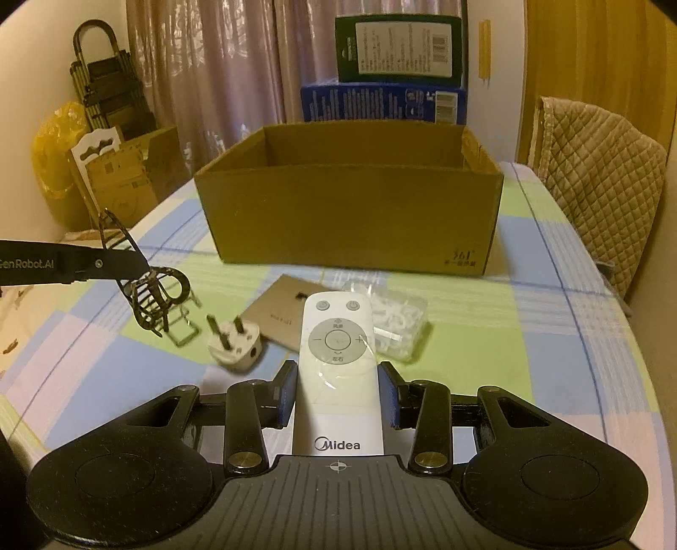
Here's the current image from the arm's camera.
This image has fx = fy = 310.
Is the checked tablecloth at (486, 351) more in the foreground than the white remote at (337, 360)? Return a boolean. False
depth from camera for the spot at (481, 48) About 73.3 centimeters.
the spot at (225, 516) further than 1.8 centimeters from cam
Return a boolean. True
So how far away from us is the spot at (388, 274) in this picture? About 36.3 centimeters.
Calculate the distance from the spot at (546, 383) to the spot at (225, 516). About 28.5 centimeters.
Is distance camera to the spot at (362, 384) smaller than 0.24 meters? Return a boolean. True
